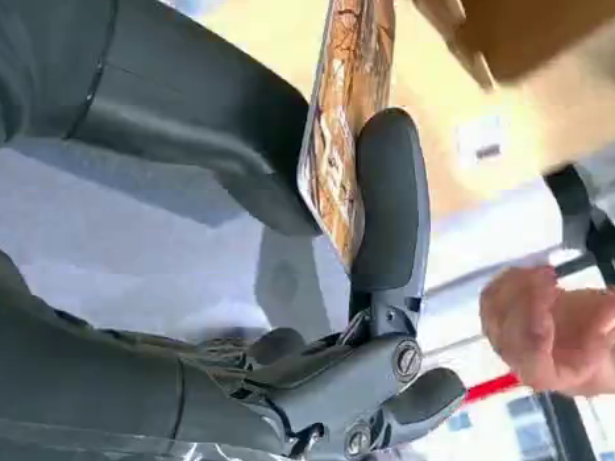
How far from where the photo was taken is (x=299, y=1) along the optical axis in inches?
14.25

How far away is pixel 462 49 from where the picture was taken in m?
0.245

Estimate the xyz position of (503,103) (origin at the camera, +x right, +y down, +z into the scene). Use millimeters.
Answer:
(181, -117, 509)

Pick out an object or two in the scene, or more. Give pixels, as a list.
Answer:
- thin card (344, 88)

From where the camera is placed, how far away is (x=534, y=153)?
1.982 feet

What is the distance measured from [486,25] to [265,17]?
0.557 ft

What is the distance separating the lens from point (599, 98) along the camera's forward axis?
533 mm

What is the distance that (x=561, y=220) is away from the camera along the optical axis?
1085 millimetres

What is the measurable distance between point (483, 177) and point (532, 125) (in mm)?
93

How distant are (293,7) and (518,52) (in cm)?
17.7

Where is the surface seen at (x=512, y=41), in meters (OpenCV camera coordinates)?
(0.087, -0.080, 0.233)

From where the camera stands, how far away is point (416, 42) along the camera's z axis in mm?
412

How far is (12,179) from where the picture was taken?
5.588 feet

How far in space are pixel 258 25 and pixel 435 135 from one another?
0.732 ft

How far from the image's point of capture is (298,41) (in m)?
0.392
